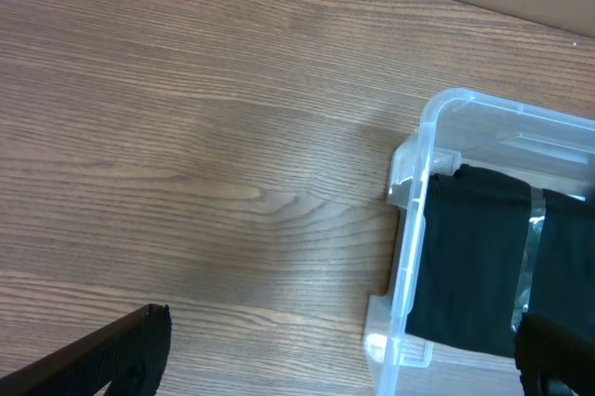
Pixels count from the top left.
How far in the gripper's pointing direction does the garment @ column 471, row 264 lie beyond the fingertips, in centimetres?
19.0 cm.

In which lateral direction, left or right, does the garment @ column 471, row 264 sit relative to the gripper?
Right.

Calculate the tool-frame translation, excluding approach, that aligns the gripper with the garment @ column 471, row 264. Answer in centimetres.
Right: 11.5 cm, then down: 12.0 cm.

